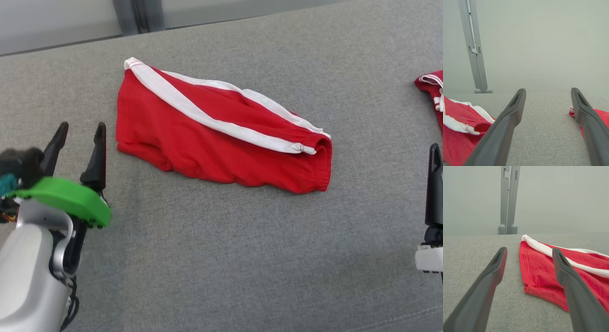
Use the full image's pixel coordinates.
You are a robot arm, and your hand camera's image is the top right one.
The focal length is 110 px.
Measured in 3D, the distance from the spot at pixel (590, 50) to the spot at pixel (506, 40) is 518 millimetres.
The spot at pixel (451, 140) has a depth from the camera of 223 millimetres.
From where the picture was taken, the spot at pixel (590, 50) is about 672 millimetres away.
Of the spot at pixel (506, 40) and the spot at pixel (487, 125), the one farther from the camera is the spot at pixel (506, 40).
In terms of distance to the camera, between the spot at pixel (469, 39) and the spot at pixel (459, 104) the larger belongs to the spot at pixel (469, 39).
The spot at pixel (494, 106) sits 378 millimetres from the camera.
A string stretched from the spot at pixel (459, 104) to the spot at pixel (451, 140) would measure 140 millimetres.
